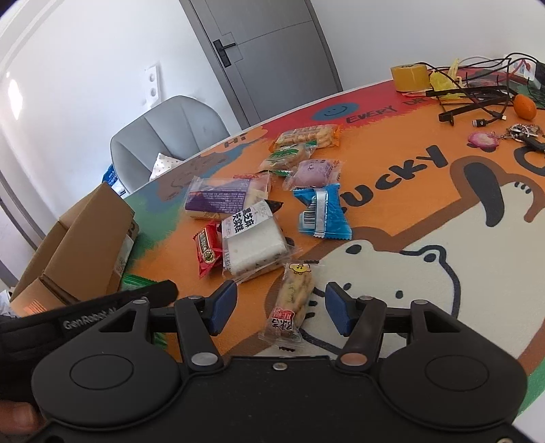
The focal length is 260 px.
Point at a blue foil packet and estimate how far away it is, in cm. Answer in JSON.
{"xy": [322, 220], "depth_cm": 20.0}
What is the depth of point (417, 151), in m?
0.251
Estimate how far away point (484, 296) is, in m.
0.116
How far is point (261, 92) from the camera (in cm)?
169.3
